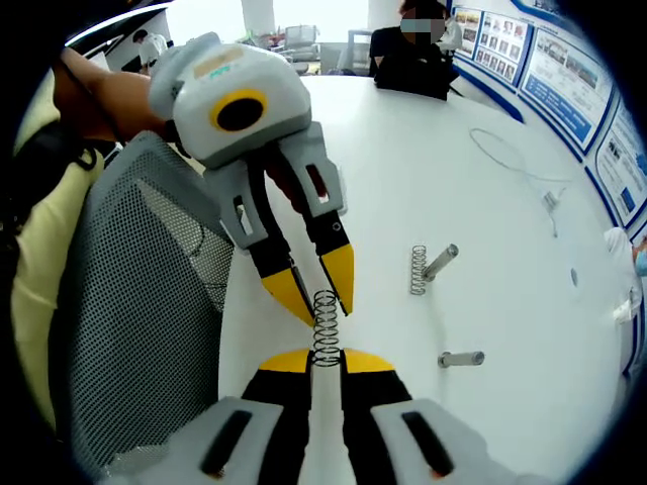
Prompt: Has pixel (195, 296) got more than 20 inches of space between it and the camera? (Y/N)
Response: N

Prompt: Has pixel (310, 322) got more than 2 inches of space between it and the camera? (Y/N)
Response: Y

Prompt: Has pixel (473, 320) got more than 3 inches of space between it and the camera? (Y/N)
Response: Y

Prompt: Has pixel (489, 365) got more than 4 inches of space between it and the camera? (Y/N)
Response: Y

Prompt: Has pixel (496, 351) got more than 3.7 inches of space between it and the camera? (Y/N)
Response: Y

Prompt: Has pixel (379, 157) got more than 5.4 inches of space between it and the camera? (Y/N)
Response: Y

